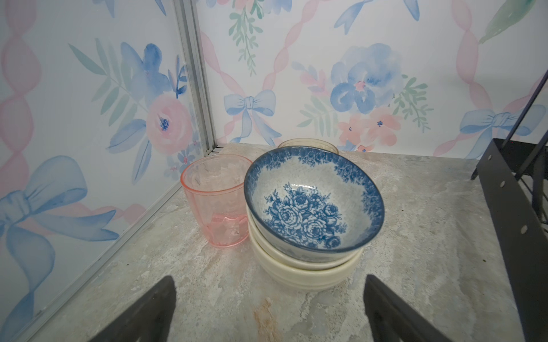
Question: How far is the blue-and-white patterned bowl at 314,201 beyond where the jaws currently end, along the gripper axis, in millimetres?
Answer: The blue-and-white patterned bowl at 314,201: 114 millimetres.

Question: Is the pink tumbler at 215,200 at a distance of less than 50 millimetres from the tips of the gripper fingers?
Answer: no

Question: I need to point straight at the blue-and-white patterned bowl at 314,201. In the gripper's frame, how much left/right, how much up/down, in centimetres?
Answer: To line the gripper up with the blue-and-white patterned bowl at 314,201 in its own frame, it should move 5.2 centimetres right and 3.0 centimetres down.

